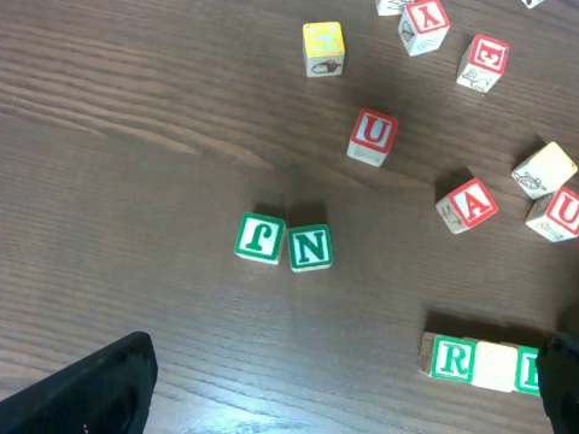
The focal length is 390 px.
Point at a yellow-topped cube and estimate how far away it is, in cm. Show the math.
Location: (322, 42)
Edge pixels: (303, 49), (344, 49)
Apparent size = 344 - 303 = 41 px
True size: about 3.2 cm
Distance = focal length * true size / apparent size = 390 * 3.2 / 41 = 30.4 cm
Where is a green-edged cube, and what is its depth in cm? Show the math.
Location: (526, 383)
Edge pixels: (527, 347), (527, 393)
Apparent size = 393 - 347 = 46 px
True size: about 3.1 cm
Distance = focal length * true size / apparent size = 390 * 3.1 / 46 = 26.3 cm
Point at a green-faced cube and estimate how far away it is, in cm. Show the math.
Location: (261, 230)
Edge pixels: (256, 259), (265, 216)
Apparent size = sqrt((265 - 256)^2 + (259 - 216)^2) = 44 px
True size: about 3.1 cm
Distance = focal length * true size / apparent size = 390 * 3.1 / 44 = 27.5 cm
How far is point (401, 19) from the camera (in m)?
0.334
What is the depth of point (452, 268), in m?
0.311
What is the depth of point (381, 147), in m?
0.293
